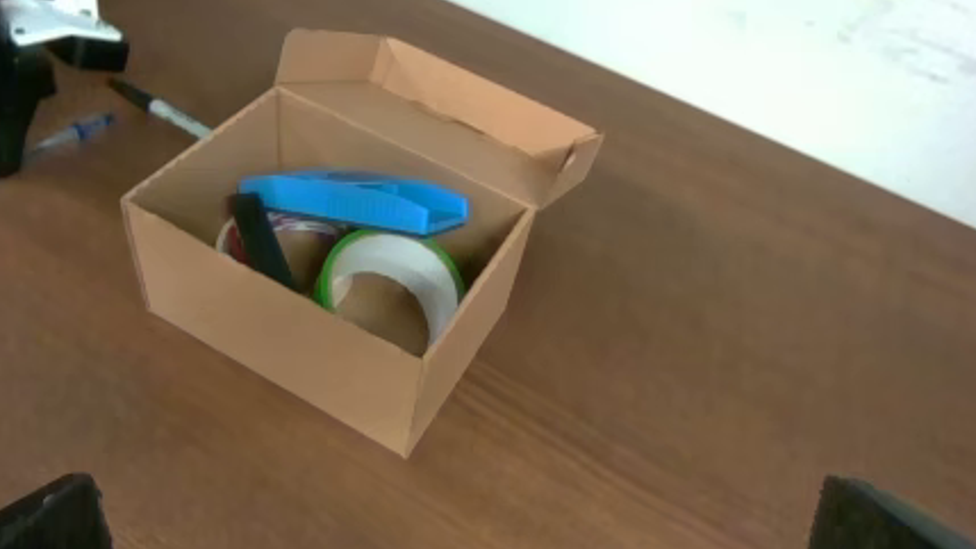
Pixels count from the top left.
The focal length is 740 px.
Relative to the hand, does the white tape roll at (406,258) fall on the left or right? With the gripper as reference, the white tape roll at (406,258) sits to the left.
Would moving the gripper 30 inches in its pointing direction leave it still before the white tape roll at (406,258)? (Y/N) N
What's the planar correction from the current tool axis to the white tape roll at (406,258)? To line the gripper up with the white tape roll at (406,258) in its own frame, it should move 1.6 inches to the left and 5.1 inches down.
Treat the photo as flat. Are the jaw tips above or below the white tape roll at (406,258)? The jaw tips appear below the white tape roll at (406,258) in the photo.
